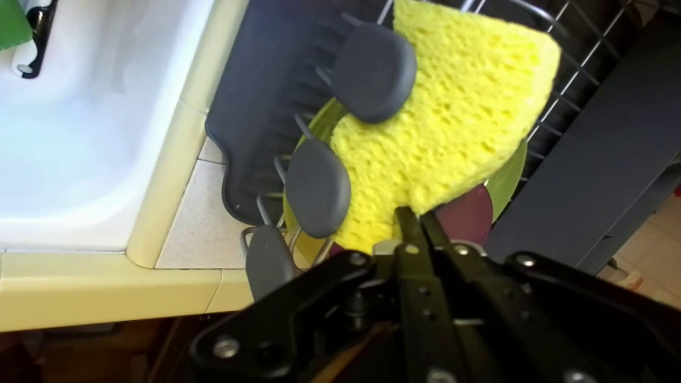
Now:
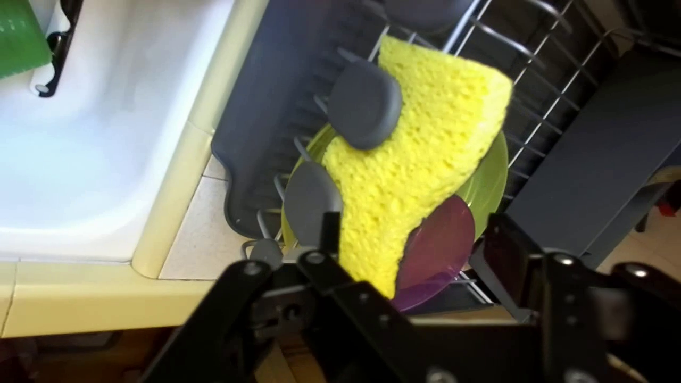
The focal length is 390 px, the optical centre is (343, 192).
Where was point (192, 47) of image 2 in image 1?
[182, 18]
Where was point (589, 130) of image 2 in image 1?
[609, 105]
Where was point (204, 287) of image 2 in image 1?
[204, 276]
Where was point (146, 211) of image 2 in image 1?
[139, 198]
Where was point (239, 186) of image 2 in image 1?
[236, 169]
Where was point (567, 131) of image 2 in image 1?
[585, 108]
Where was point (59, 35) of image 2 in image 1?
[40, 10]
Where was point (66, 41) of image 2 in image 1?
[48, 18]
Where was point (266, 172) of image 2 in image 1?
[266, 153]
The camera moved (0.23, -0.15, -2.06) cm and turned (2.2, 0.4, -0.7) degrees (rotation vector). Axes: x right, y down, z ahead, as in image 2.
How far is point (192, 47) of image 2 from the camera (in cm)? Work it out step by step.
In image 1: (182, 18)
Lens distortion: small
Without the rotation = (182, 18) rotated by (-2.2, -0.4, 0.7) degrees = (183, 33)
Parallax in y = 33 - 47 = -14 px
Pixels from centre = 33 - 192 = -159 px
Depth = (focal length * move down - pixels from centre * move ahead) / parallax = (390 * (-0.15) - (-159) * (-2.06)) / (-14) = (-58.5 - 327.54) / (-14) = -386.04 / (-14) = 27.6 cm
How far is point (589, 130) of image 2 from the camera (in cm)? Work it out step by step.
In image 1: (609, 105)
Lens distortion: small
Without the rotation = (609, 105) rotated by (-2.2, -0.4, 0.7) degrees = (604, 124)
Parallax in x = 604 - 589 = 15 px
Pixels from centre = 604 - 343 = 261 px
Depth = (focal length * move right - pixels from centre * move ahead) / parallax = (390 * 0.23 - 261 * (-2.06)) / 15 = (89.7 - (-537.66)) / 15 = 627.36 / 15 = 41.8 cm
